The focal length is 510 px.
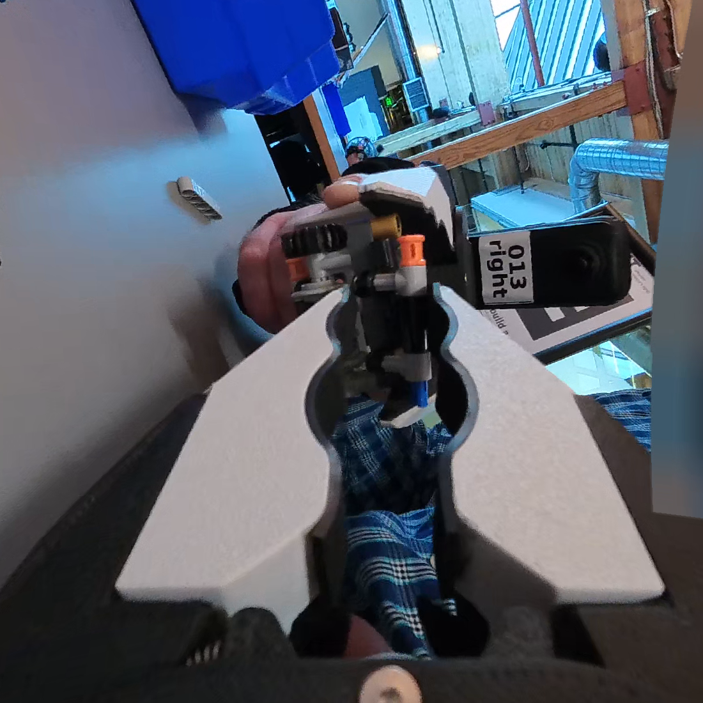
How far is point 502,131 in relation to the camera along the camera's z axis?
149.96 inches

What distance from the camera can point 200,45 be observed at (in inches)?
11.94

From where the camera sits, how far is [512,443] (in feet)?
0.267

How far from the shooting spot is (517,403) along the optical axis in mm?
90

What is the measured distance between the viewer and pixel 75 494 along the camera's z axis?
0.439 feet

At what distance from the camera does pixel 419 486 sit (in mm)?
351

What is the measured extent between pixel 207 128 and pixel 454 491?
0.360 m

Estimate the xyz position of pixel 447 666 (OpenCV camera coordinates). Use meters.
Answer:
(0.010, 0.032, 0.052)

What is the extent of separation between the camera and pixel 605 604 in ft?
0.195

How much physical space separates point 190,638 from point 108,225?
0.168 m

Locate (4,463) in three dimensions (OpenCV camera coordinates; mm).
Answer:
(-73, 24, 117)

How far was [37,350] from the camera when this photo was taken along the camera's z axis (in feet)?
0.452

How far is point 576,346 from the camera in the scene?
0.697m

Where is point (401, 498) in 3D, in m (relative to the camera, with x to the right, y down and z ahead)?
(0.038, 0.102, 0.355)
